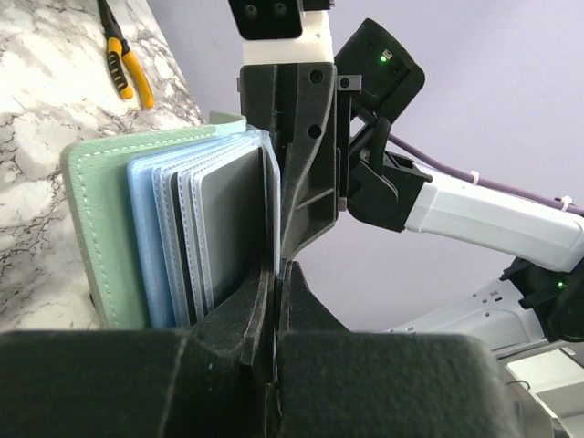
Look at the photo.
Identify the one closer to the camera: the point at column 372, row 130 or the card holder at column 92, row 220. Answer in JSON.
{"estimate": "card holder at column 92, row 220"}
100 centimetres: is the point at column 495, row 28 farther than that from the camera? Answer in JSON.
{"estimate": false}
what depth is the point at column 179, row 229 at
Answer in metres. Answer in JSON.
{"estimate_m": 0.11}
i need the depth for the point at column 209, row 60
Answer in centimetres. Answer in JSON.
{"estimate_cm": 64}
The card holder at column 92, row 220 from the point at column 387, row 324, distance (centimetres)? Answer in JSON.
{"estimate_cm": 75}
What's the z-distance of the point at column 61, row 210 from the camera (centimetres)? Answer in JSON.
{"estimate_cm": 28}
